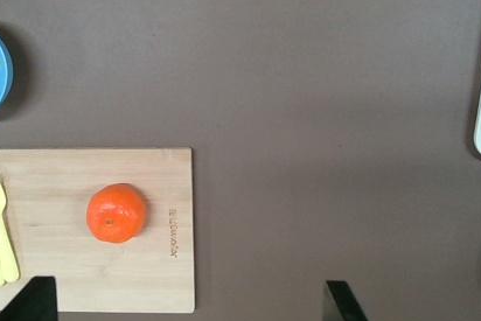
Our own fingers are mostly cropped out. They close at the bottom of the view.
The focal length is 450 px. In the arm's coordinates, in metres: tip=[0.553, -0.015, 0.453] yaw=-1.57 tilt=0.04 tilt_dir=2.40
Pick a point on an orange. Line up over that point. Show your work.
Orange: pixel (118, 213)
Going straight down, the gripper lands at: (221, 140)
Gap right in the image ~ -0.130 m
Gap up in the image ~ -0.081 m
Image right, in the arm's axes = (cos(yaw), sin(yaw)) = (cos(-1.57), sin(-1.57)) = (0.001, -1.000)
Image up, in the arm's axes = (-sin(yaw), cos(yaw)) = (1.000, 0.001)
Move = gap right * image right + gap up * image up = -0.130 * (0.001, -1.000) + (-0.081) * (1.000, 0.001) = (-0.081, 0.130) m
Target = tip + move = (0.553, -0.015) + (-0.081, 0.130) = (0.472, 0.115) m
Length of the move = sqrt((-0.081)**2 + 0.130**2) = 0.153 m
Already lined up (within 0.02 m)? 0.153 >= 0.02, so no
